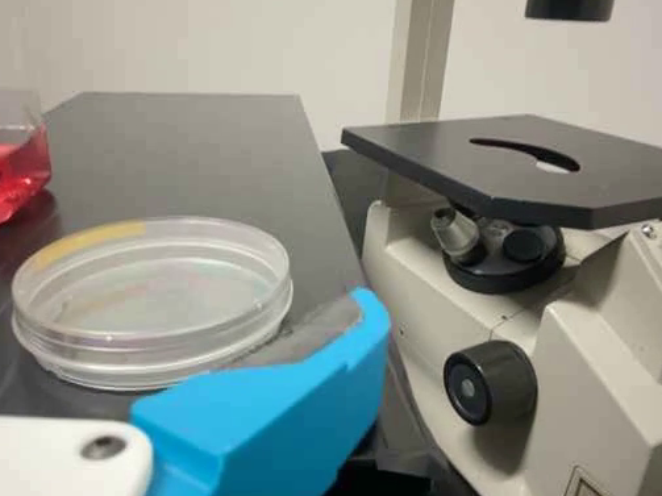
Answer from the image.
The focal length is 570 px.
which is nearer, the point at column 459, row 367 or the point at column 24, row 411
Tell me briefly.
The point at column 24, row 411 is closer to the camera.
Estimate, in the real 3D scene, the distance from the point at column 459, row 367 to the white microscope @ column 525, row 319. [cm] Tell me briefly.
About 5 cm, straight-line.
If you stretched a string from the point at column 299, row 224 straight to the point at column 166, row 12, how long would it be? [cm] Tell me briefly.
Approximately 67 cm.
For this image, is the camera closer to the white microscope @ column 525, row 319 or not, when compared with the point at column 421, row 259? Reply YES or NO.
YES
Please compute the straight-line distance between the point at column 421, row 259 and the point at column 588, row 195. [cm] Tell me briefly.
About 14 cm.
